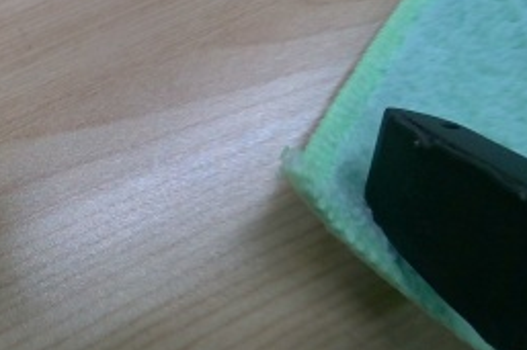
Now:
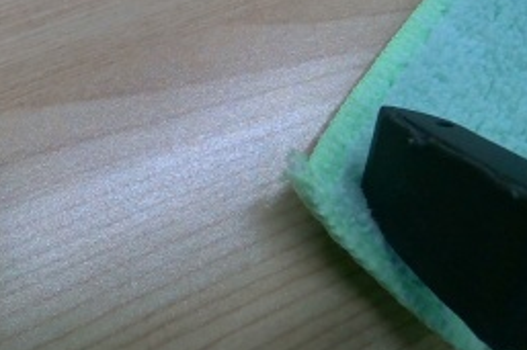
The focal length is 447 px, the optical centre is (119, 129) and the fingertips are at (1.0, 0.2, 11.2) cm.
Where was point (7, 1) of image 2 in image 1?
[1, 42]
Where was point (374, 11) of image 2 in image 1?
[341, 25]
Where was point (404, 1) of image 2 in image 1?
[371, 13]
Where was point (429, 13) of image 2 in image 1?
[402, 20]
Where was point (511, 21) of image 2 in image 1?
[474, 27]
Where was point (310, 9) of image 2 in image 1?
[279, 28]
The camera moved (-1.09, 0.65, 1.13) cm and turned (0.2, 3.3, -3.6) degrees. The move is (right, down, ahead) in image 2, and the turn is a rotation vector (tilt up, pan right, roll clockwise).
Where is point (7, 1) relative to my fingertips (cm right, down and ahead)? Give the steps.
In image 1: (1, 42)
Lens distortion: small
With the camera's turn undone = (1, 42) rotated by (-0.2, -3.3, 3.6) degrees = (-21, 34)
Parallax in y = 34 - 1 = 33 px
Pixels from centre = 34 - 129 = -95 px
Depth = (focal length * move down - pixels from centre * move ahead) / parallax = (447 * 0.65 - (-95) * 1.13) / 33 = (290.55 - (-107.35)) / 33 = 397.9 / 33 = 12.1 cm
Right of the camera = (x - centre x) * depth / focal length = (7 - 119) * 12.1 / 447 = -3.0 cm
Down from the camera = (y - centre y) * depth / focal length = (1 - 129) * 12.1 / 447 = -3.5 cm
From the fingertips = (right, down, depth) - fingertips = (-3.0, -3.5, 12.1) - (1.0, 0.2, 11.2) = (-4.0, -3.7, 0.9) cm
Between the fingers? no
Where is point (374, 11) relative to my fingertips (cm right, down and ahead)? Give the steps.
In image 1: (341, 25)
Lens distortion: small
With the camera's turn undone = (341, 25) rotated by (-0.2, -3.3, 3.6) degrees = (315, 42)
Parallax in x = 315 - 374 = -59 px
Pixels from centre = 315 - 119 = 196 px
Depth = (focal length * move right - pixels from centre * move ahead) / parallax = (447 * (-1.09) - 196 * 1.13) / (-59) = (-487.23 - 221.48) / (-59) = -708.71 / (-59) = 12.0 cm
Right of the camera = (x - centre x) * depth / focal length = (374 - 119) * 12.0 / 447 = 6.8 cm
Down from the camera = (y - centre y) * depth / focal length = (11 - 129) * 12.0 / 447 = -3.2 cm
From the fingertips = (right, down, depth) - fingertips = (6.8, -3.2, 12.0) - (1.0, 0.2, 11.2) = (5.8, -3.4, 0.8) cm
Between the fingers? no
